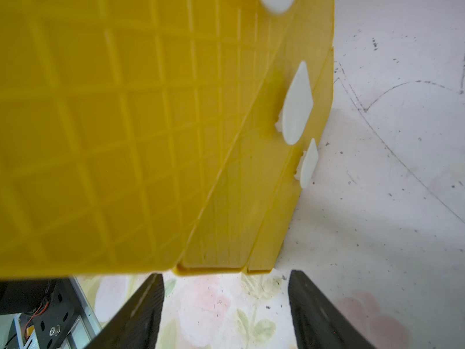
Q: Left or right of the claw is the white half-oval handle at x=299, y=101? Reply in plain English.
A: Relative to my fingers, the white half-oval handle at x=299, y=101 is on my right.
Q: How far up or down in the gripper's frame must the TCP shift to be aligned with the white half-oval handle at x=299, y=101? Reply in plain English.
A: In the gripper's frame, the vertical correction needed to align with the white half-oval handle at x=299, y=101 is 71 mm up.
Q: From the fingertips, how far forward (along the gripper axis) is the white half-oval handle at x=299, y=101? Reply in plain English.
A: The remaining forward travel before the fingers are even with the white half-oval handle at x=299, y=101 is 52 mm.
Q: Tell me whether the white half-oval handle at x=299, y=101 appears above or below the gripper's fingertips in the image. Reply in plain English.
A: In the image, the white half-oval handle at x=299, y=101 is above the gripper's fingertips.
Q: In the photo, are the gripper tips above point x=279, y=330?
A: Yes.
